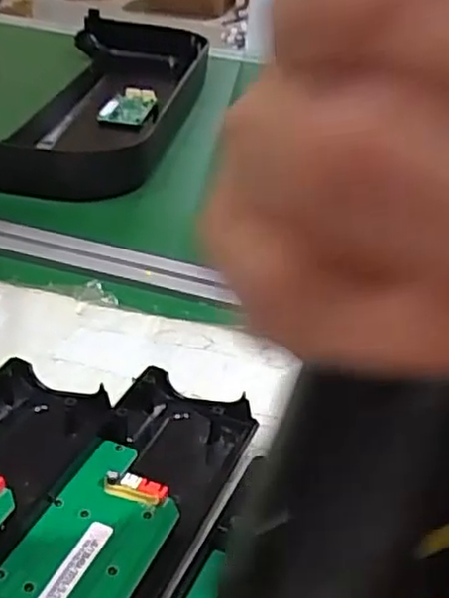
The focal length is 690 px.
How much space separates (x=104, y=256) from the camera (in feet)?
1.749

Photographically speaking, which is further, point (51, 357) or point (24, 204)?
point (24, 204)

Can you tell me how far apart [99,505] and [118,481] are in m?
0.014

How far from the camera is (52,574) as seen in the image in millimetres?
265

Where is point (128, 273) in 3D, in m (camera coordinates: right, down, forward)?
(-0.073, -0.016, 0.517)

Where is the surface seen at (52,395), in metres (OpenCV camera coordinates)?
(-0.096, 0.054, 0.370)

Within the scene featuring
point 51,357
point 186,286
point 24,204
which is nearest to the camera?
point 51,357

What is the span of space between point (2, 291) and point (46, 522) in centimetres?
21.3

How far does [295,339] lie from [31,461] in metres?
0.246

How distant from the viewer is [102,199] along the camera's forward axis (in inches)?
24.39

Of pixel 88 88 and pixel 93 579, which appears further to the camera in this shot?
pixel 88 88

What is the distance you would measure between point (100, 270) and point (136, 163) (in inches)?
5.90

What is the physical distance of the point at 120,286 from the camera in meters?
0.500

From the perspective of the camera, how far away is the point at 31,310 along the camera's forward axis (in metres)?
0.448

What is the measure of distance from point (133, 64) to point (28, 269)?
0.582 m

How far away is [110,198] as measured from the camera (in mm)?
622

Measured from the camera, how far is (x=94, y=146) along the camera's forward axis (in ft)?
2.537

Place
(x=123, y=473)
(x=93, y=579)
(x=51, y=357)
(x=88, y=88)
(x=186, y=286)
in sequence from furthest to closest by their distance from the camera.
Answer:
(x=88, y=88) → (x=186, y=286) → (x=51, y=357) → (x=123, y=473) → (x=93, y=579)

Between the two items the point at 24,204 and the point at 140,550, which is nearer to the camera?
the point at 140,550

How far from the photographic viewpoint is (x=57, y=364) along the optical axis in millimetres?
404

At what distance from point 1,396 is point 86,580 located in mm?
129

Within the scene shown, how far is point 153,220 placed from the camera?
62.4cm

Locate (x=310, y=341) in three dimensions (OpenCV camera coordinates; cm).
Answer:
(1.5, 0.8, 12.2)
